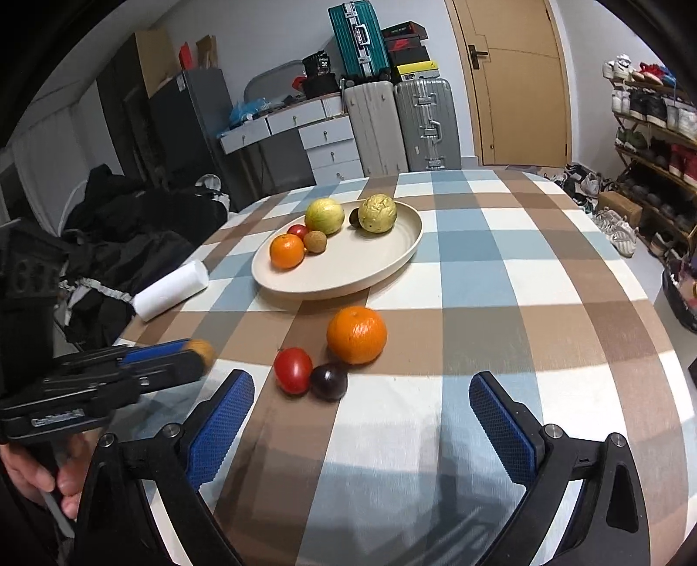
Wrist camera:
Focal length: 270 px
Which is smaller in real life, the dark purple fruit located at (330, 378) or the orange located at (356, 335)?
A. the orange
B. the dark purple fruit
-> B
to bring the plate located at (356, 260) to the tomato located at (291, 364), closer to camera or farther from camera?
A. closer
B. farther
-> A
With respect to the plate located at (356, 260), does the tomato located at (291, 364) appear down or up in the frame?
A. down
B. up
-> A
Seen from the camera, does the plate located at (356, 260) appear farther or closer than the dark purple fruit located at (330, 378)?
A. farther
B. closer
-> A
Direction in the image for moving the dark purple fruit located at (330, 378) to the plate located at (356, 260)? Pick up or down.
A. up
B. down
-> A
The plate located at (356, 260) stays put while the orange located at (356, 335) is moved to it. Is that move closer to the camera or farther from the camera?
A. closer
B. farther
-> B
